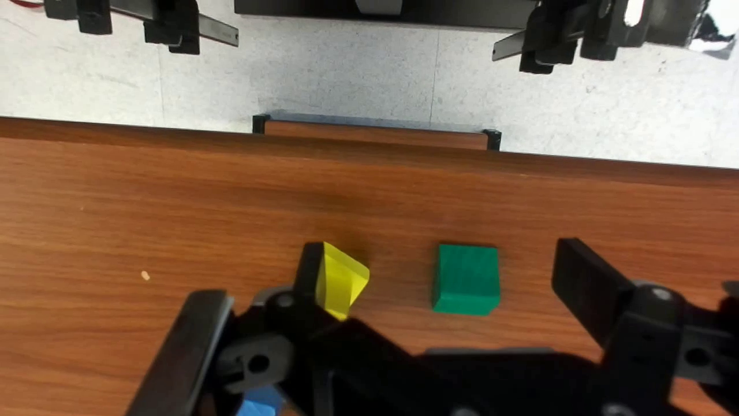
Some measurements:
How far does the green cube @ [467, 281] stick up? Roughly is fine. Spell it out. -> one inch
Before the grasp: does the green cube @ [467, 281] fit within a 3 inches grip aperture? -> yes
